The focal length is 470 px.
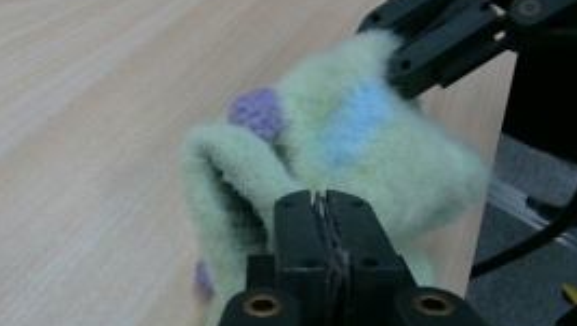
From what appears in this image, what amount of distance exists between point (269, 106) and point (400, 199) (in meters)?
0.047

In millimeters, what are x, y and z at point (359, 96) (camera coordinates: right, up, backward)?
(21, 20, -142)

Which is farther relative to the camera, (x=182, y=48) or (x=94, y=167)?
(x=182, y=48)

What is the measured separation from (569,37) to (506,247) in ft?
3.512

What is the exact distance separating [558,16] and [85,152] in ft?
0.555

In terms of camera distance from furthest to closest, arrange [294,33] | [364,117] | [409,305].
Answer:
[294,33], [364,117], [409,305]

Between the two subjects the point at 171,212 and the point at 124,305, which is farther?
the point at 171,212

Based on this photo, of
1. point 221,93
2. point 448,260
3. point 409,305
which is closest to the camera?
point 409,305

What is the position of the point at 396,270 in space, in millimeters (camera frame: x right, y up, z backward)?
(17, -17, -73)

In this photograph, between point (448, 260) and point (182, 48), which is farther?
point (182, 48)

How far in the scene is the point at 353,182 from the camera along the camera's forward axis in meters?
0.131

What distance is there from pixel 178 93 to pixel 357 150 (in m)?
0.118

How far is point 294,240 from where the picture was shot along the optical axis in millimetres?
83

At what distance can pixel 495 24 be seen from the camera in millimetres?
140

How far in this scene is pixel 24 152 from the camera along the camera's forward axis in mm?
179

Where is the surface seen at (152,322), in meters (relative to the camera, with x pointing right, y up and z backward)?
(-0.046, -0.054, -0.154)

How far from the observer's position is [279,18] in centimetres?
29.3

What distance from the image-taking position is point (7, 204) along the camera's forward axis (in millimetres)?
163

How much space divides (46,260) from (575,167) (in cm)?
148.6

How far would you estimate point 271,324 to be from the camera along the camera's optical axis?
0.063 m

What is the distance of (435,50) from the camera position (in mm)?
141

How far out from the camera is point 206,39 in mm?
258

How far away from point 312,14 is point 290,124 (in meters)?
0.187
